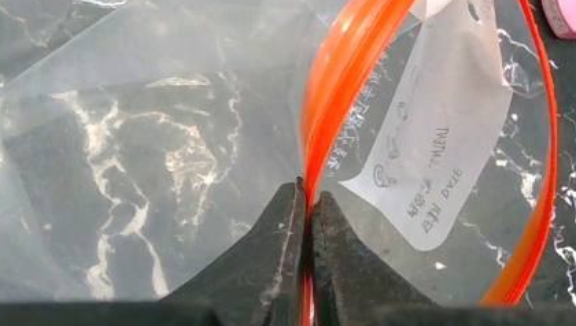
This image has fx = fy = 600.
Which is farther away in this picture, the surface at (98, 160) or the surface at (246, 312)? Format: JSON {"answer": "surface at (98, 160)"}
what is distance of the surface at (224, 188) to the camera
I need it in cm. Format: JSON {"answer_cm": 31.0}
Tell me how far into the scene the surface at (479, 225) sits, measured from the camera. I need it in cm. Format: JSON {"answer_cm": 34.0}
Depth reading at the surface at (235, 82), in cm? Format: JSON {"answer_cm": 31.1}
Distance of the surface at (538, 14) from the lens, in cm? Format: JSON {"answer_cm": 34.7}
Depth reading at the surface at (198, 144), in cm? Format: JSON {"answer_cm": 30.7}
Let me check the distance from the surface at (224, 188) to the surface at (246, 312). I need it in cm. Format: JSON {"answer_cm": 23.4}
